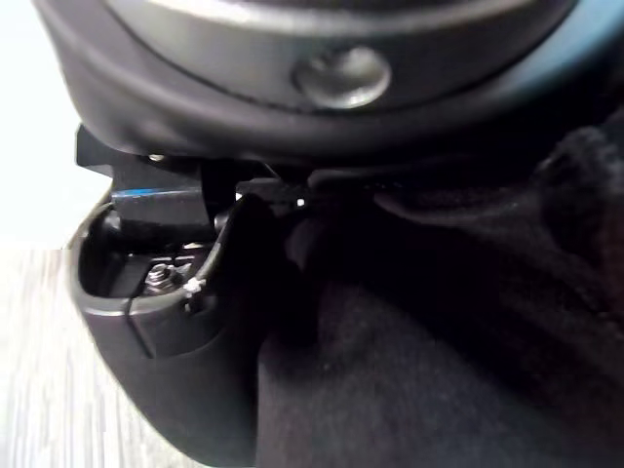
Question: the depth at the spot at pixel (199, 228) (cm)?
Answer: approx. 5.8 centimeters

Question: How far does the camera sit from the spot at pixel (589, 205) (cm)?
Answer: approx. 4.6 centimeters

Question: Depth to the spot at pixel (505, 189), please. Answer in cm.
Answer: approx. 5.5 centimeters

